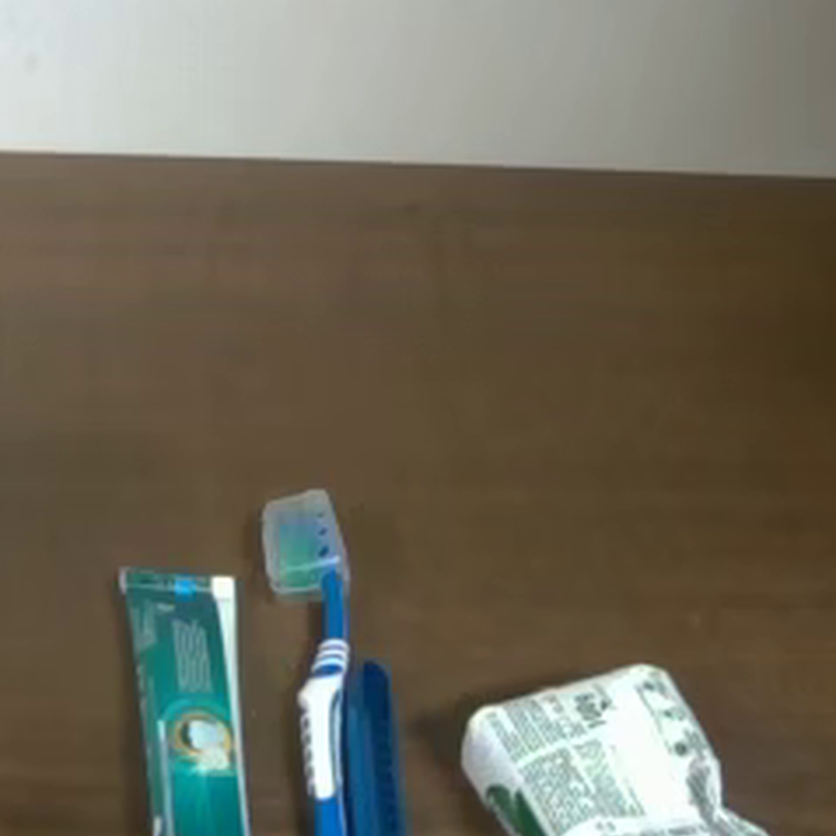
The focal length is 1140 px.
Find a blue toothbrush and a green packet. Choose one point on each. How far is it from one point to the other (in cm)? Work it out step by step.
Blue toothbrush: pixel (306, 564), depth ≈ 33.5 cm
Green packet: pixel (176, 606), depth ≈ 31.7 cm
Offset across the image ≈ 3.8 cm
Depth offset = 33.5 − 31.7 = 1.8 cm
Straight-line distance = √(offset across the image² + depth offset²) = √(3.8² + 1.8²) = 4.2 cm
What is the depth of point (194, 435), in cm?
40.7
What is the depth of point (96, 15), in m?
0.58
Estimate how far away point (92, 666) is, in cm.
31.4
